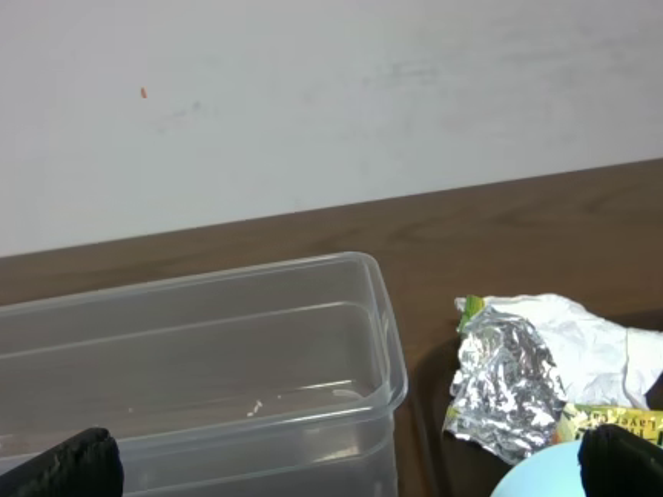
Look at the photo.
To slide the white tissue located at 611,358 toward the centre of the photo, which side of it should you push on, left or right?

right

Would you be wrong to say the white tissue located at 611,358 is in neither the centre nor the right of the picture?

yes

